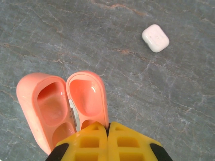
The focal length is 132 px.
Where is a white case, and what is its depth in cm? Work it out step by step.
Location: (155, 38)
Edges: (147, 27), (163, 48)
Size in the image = sqrt((163 - 147)^2 + (48 - 27)^2) = 26 px
Actual size ≈ 5.9 cm
Distance = focal length * actual size / size in the image = 132 * 5.9 / 26 = 30.0 cm
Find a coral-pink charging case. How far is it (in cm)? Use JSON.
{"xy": [60, 107], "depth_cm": 8.4}
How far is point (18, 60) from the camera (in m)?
0.30
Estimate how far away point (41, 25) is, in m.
0.30
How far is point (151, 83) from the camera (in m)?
0.30
